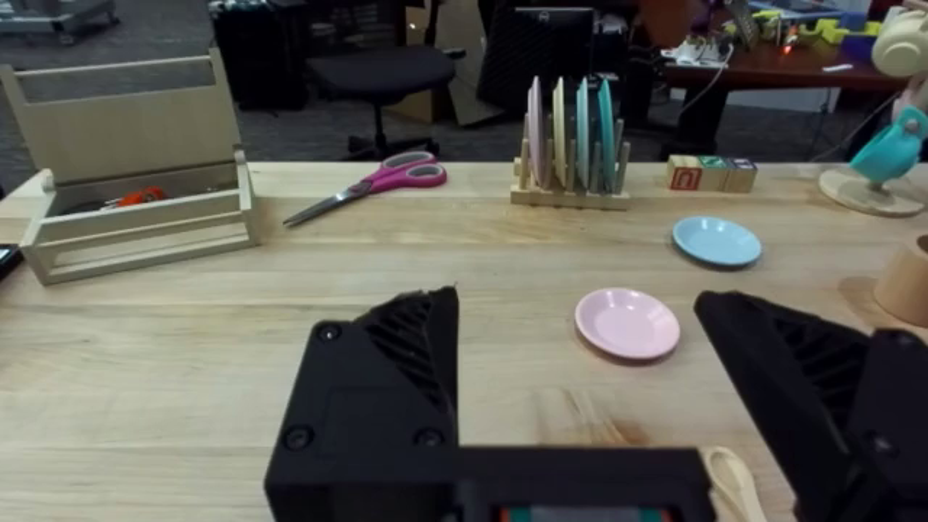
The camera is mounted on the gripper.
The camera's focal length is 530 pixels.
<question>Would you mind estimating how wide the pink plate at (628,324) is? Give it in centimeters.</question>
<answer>Maybe 7.9 centimeters.</answer>
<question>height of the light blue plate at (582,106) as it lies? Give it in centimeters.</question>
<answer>I'd say 11.8 centimeters.</answer>
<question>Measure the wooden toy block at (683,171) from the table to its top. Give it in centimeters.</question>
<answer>Its top is 3.0 centimeters up.</answer>
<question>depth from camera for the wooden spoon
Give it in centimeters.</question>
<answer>About 31.9 centimeters from the camera.</answer>
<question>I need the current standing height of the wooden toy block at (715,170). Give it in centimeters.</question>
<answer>Its top is 3.0 centimeters up.</answer>
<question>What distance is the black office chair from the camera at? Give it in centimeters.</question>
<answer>The depth is 188.3 centimeters.</answer>
